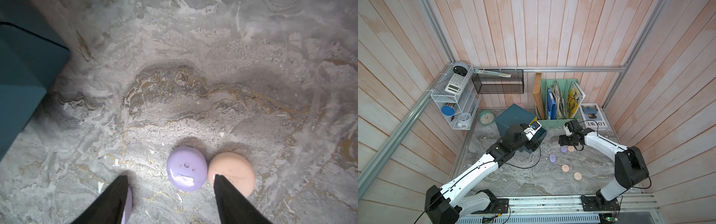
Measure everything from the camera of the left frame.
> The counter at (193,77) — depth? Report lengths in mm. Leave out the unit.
159
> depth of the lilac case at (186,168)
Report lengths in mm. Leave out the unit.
144
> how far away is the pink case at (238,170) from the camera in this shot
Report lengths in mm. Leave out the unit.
133
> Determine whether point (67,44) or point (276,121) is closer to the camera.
point (276,121)
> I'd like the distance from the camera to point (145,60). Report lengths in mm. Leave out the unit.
171
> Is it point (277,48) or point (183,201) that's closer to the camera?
point (277,48)
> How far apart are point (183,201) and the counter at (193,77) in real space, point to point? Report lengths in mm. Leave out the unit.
154
